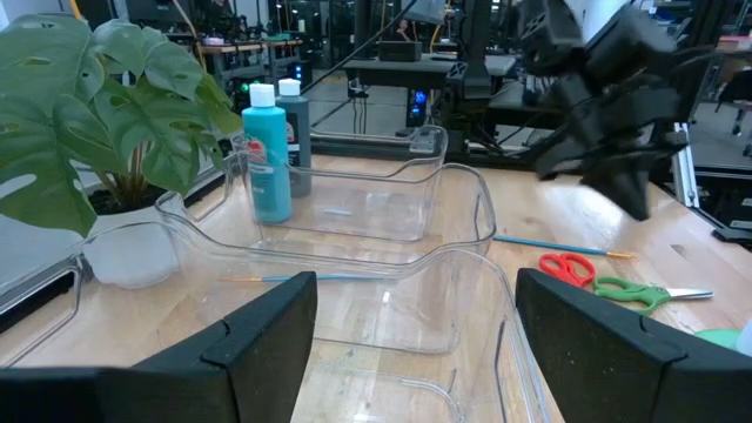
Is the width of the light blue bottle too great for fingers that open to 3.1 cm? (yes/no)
yes
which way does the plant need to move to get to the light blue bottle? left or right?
right
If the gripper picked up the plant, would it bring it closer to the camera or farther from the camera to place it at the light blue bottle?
farther
